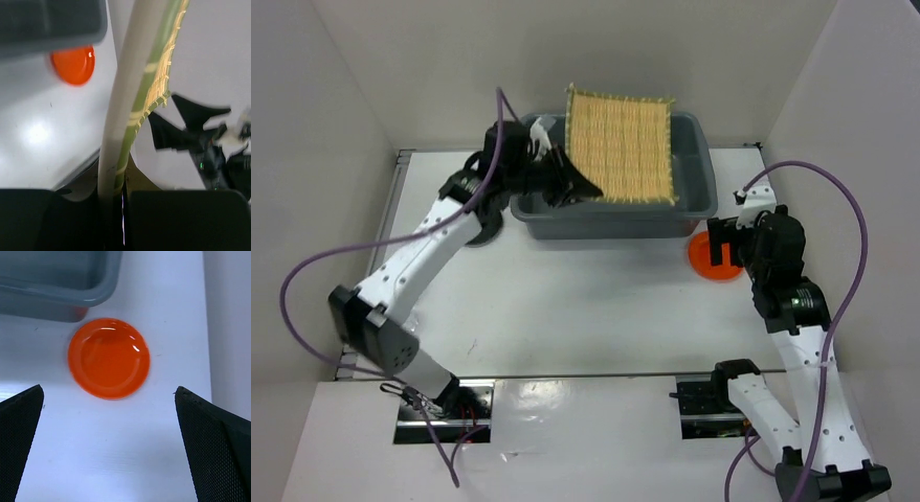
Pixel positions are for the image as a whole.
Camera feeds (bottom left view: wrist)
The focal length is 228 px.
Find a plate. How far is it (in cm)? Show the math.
Location: (109, 358)
Endpoints: (67, 358), (150, 358)
Apparent span = 150 - 67 = 83 px
True span ~ 15.2 cm
Distance from the camera = focal length * true span / apparent span = 228 * 15.2 / 83 = 41.8 cm
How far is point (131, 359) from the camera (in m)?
0.429
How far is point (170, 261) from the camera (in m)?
0.508
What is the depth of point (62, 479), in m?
0.359
